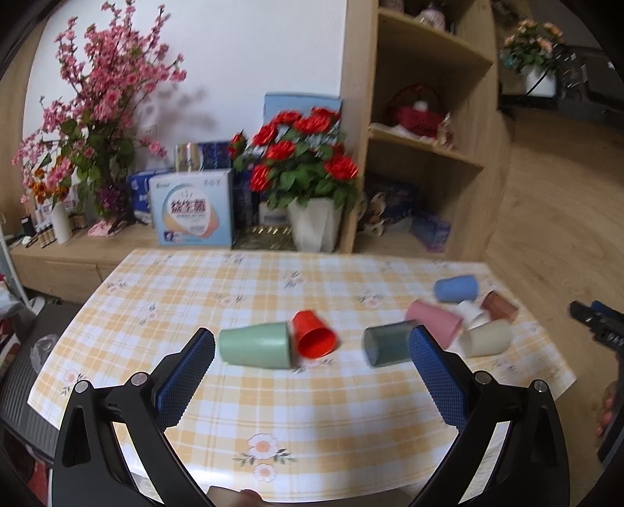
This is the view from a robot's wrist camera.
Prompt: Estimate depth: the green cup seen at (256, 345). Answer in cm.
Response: roughly 32 centimeters

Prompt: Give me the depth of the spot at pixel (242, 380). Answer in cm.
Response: roughly 32 centimeters

